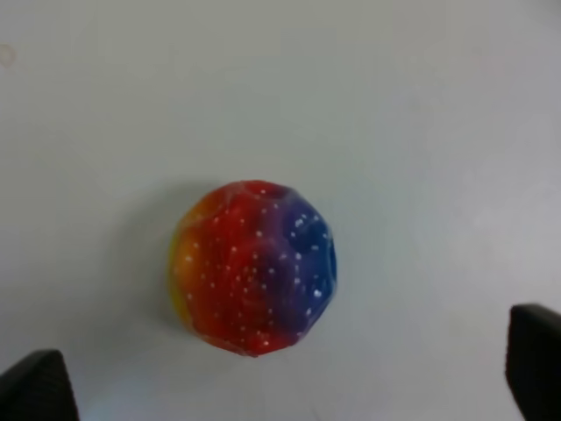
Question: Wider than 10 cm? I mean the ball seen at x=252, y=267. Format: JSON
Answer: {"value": false}

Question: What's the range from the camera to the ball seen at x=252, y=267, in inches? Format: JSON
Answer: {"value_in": 6.4}

